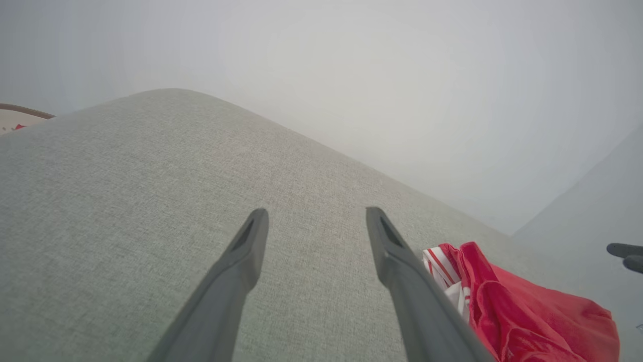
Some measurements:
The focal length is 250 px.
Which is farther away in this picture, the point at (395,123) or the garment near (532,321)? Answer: the point at (395,123)
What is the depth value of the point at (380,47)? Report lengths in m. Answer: 0.496 meters
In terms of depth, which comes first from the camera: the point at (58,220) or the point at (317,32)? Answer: the point at (58,220)
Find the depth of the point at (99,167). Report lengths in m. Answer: 0.217 meters
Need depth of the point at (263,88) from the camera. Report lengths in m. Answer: 0.561 meters
